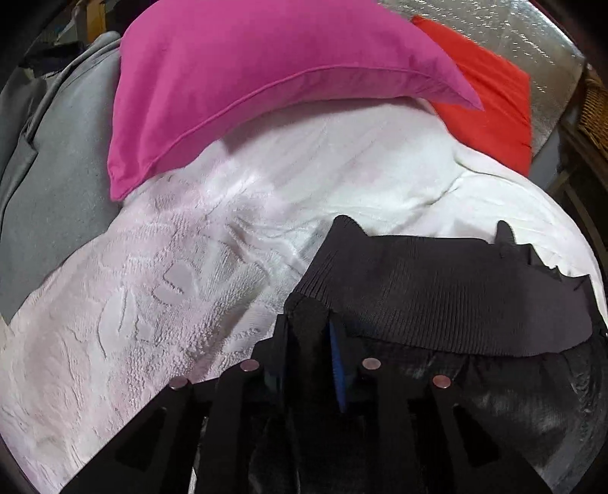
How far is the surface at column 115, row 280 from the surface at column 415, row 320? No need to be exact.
approx. 23 centimetres

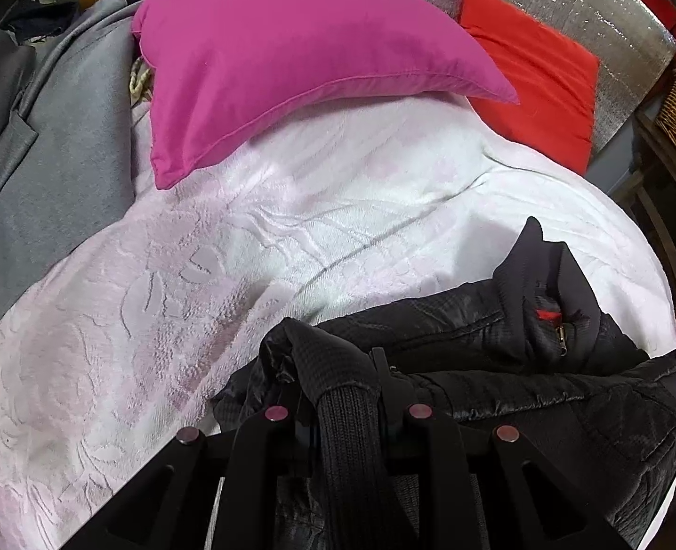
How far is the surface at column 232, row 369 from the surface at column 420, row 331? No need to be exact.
approx. 13 centimetres

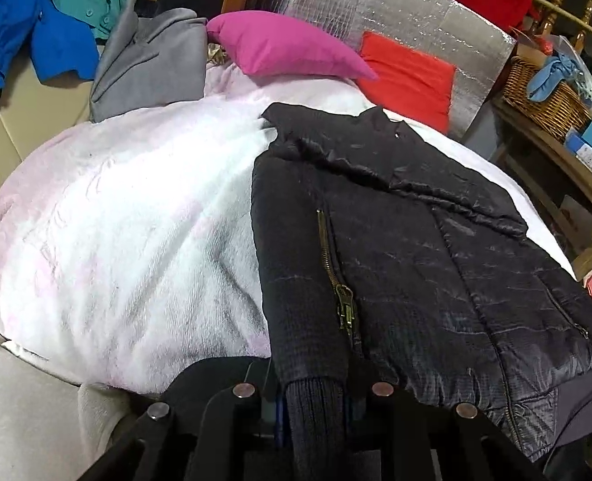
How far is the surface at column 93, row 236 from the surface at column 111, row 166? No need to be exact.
approx. 13 centimetres

